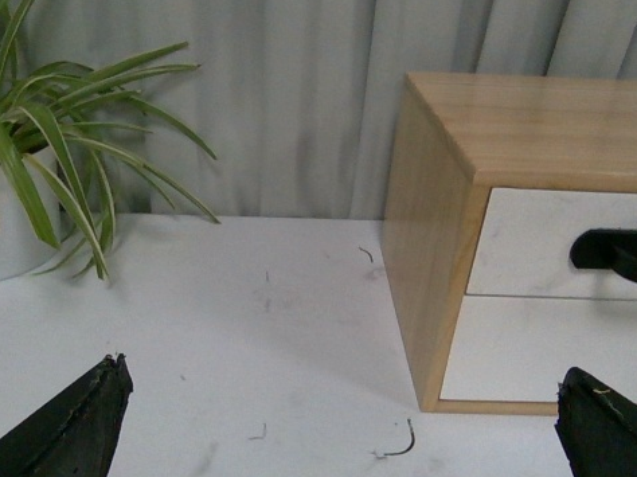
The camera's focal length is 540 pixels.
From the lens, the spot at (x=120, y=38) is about 59 cm away.
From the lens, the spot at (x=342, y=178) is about 68 cm away.
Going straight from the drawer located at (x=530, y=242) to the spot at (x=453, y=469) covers 17 cm.
